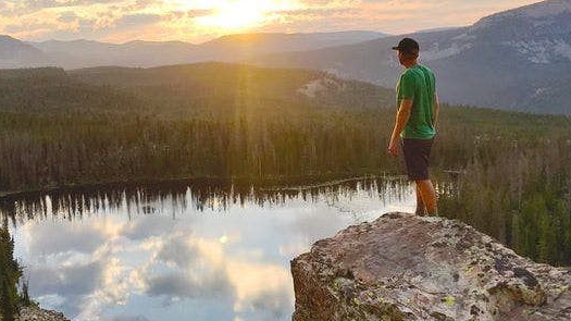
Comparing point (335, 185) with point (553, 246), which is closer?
point (553, 246)

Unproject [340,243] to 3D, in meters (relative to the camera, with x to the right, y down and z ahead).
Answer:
(0.86, 1.29, 9.24)

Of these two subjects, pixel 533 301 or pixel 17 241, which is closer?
pixel 533 301

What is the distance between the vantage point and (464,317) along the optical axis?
7406mm

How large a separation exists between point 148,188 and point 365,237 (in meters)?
67.1

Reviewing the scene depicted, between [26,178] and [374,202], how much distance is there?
44255mm

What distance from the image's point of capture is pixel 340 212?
59200mm

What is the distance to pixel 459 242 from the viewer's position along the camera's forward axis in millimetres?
8595

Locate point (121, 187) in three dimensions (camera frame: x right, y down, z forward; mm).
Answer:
(-21483, 3566, 74306)

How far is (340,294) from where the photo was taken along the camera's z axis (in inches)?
324

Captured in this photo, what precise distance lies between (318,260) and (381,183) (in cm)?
6659

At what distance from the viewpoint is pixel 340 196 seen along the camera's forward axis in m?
68.0

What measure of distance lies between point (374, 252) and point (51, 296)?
34867 mm

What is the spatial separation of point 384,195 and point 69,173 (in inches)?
1617

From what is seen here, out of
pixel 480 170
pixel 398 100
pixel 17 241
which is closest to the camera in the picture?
pixel 398 100

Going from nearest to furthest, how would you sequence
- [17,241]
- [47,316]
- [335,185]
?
1. [47,316]
2. [17,241]
3. [335,185]

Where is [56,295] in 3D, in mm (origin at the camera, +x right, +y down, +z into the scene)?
(-15564, 9155, 38433)

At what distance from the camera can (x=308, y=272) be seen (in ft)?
29.5

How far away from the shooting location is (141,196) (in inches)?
2741

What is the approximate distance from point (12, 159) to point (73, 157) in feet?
25.2

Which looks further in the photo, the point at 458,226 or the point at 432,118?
the point at 432,118

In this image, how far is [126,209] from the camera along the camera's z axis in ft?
208

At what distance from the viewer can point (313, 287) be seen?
8869mm
